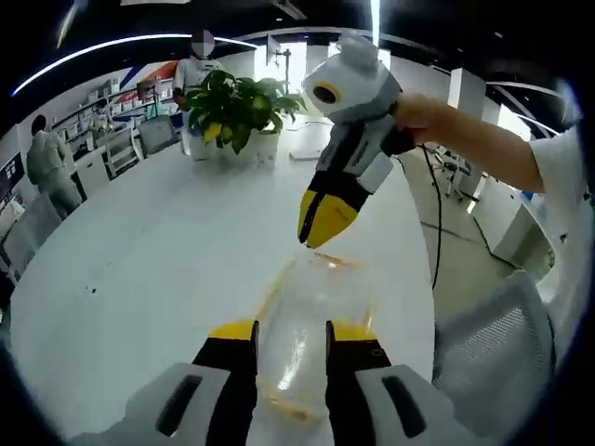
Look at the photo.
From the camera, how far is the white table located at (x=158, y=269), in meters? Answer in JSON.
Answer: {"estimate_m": 0.291}
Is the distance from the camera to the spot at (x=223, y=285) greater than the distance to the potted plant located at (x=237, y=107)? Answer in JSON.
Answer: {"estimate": false}
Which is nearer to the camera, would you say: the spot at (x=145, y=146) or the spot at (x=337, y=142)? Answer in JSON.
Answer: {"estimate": "spot at (x=337, y=142)"}
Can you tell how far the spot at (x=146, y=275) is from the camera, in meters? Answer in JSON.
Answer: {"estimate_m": 0.277}
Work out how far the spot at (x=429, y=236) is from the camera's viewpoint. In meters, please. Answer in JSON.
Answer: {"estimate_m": 1.606}
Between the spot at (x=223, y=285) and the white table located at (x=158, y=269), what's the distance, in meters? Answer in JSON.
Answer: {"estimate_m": 0.141}
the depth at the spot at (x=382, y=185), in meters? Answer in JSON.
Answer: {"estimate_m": 0.564}
